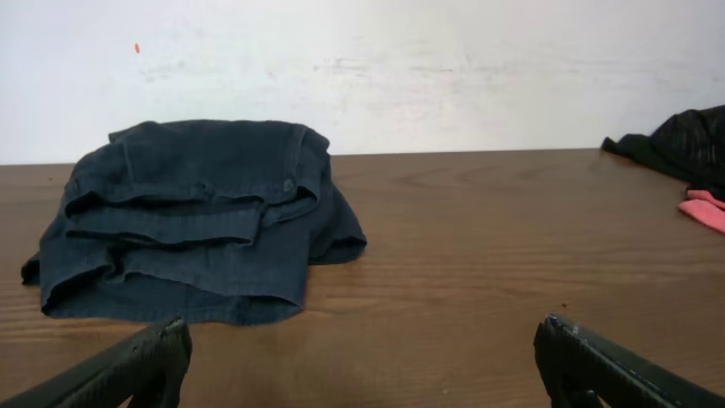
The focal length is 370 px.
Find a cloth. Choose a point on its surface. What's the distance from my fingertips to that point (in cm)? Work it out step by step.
Where the fingertips would meet: pixel (362, 335), depth ≈ 9.5 cm
Cloth: pixel (202, 211), depth ≈ 36.3 cm
Forward = object depth − fingertip depth = 36.3 − 9.5 = 26.8 cm
Right of the fingertips ≈ -16.1 cm
Down from the fingertips ≈ -2.8 cm
Distance = √(forward² + right² + down²) = √(26.8² + (-16.1)² + (-2.8)²) = 31.4 cm
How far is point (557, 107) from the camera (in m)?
0.644
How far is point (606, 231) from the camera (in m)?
0.455
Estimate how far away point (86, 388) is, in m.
0.061
